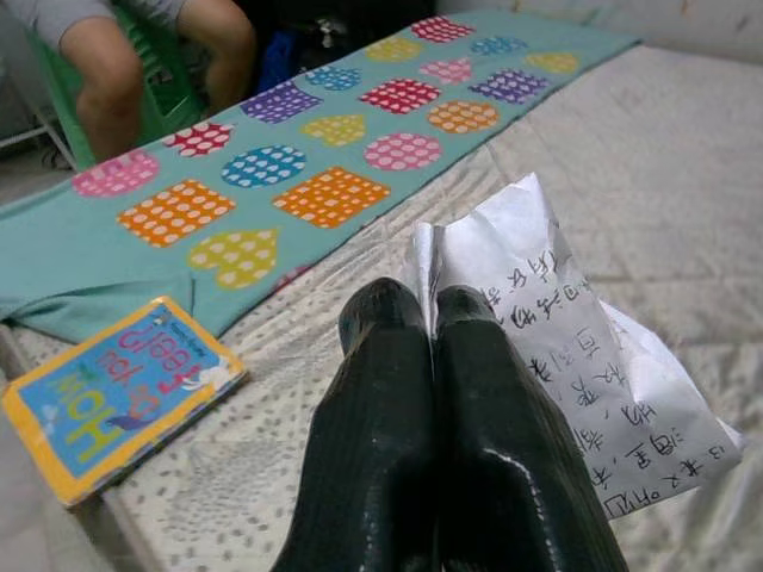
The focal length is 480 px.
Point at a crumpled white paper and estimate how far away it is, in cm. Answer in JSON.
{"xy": [560, 347], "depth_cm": 11.1}
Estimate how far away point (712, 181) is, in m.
0.686
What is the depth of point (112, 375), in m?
0.486
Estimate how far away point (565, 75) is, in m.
0.968
